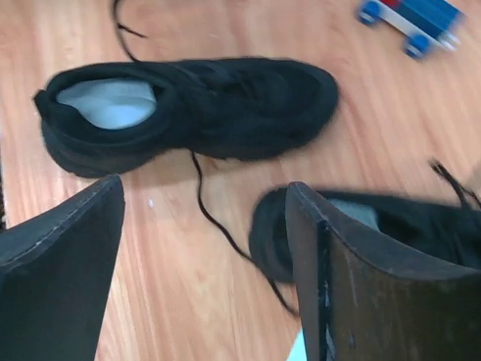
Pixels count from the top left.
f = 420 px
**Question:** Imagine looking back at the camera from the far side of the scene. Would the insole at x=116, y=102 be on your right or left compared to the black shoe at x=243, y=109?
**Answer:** right

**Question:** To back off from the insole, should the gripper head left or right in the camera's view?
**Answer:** right

